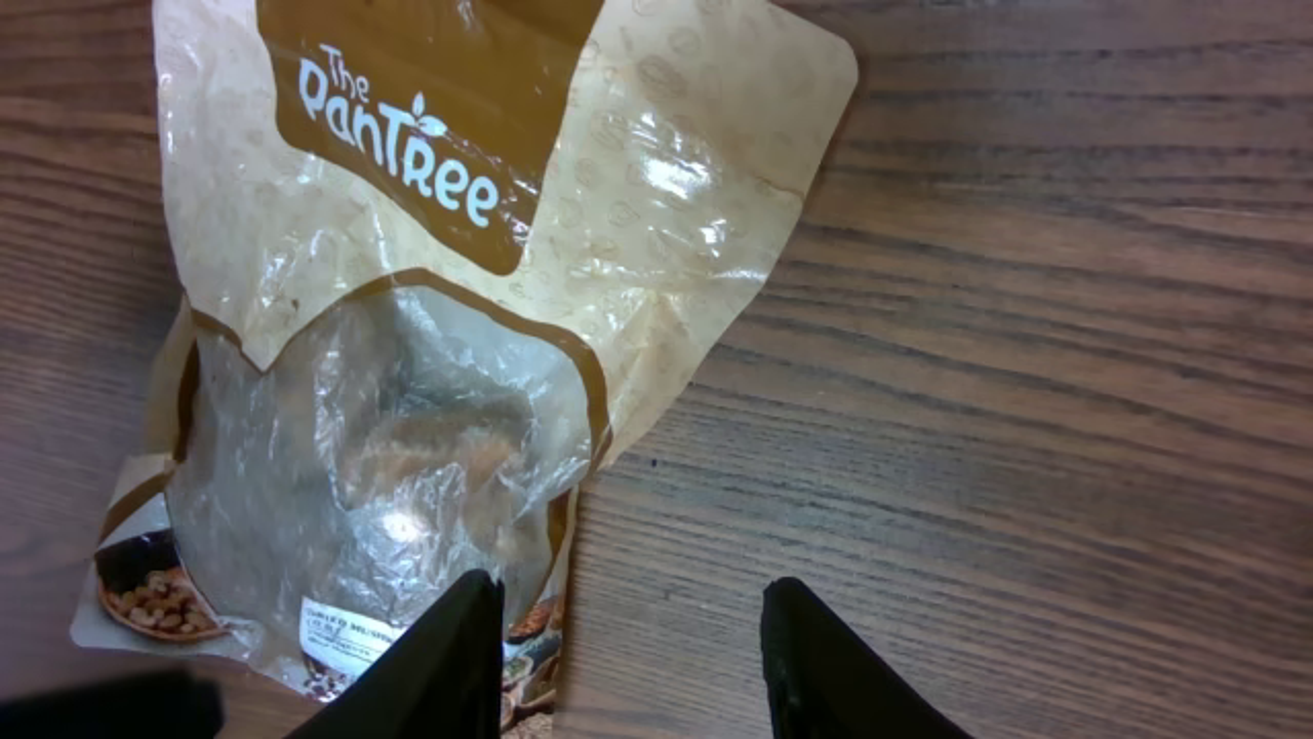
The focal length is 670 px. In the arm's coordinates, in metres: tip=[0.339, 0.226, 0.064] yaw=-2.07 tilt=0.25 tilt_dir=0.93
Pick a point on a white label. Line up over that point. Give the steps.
White label: at (349, 639)
Where the gripper would land: (726, 402)
Gap right in the image ≈ -0.087 m
Gap up in the image ≈ -0.059 m
Image right, in the arm's axes = (cos(yaw), sin(yaw)) = (cos(-2.07), sin(-2.07)) = (-0.479, -0.878)
Image up, in the arm's axes = (-sin(yaw), cos(yaw)) = (0.878, -0.479)
Move = gap right * image right + gap up * image up = -0.087 * (-0.479, -0.878) + (-0.059) * (0.878, -0.479) = (-0.010, 0.105) m
Goal = tip + move = (0.339, 0.226) + (-0.010, 0.105) = (0.329, 0.331) m
Length of the move = sqrt((-0.010)^2 + 0.105^2) = 0.105 m
Lined up before moving (within 0.02 m)? 0.105 >= 0.02, so no
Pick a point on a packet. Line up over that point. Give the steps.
Packet: at (485, 183)
Where the gripper would land: (726, 402)
Gap right in the image ≈ -0.047 m
Gap up in the image ≈ 0.052 m
Image right, in the arm's axes = (cos(yaw), sin(yaw)) = (cos(-2.07), sin(-2.07)) = (-0.479, -0.878)
Image up, in the arm's axes = (-sin(yaw), cos(yaw)) = (0.878, -0.479)
Move = gap right * image right + gap up * image up = -0.047 * (-0.479, -0.878) + 0.052 * (0.878, -0.479) = (0.068, 0.016) m
Goal = tip + move = (0.339, 0.226) + (0.068, 0.016) = (0.407, 0.242) m
Length of the move = sqrt(0.068^2 + 0.016^2) = 0.070 m
Lined up before moving (within 0.02 m)? 0.070 >= 0.02, so no
